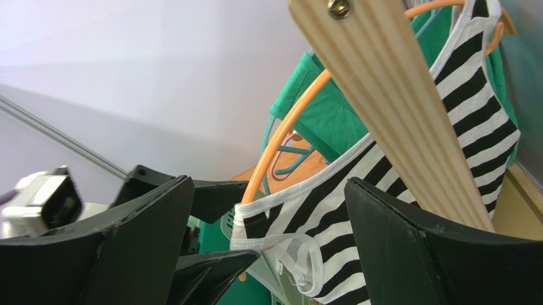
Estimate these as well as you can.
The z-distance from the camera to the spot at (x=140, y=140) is 1063 millimeters.
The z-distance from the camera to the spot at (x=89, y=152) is 1101 millimeters.
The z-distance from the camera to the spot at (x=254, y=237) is 216 millimeters.
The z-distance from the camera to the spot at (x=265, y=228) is 219 millimeters.
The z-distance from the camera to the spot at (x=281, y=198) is 221 millimeters.
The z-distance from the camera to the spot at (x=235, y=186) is 270 millimeters.
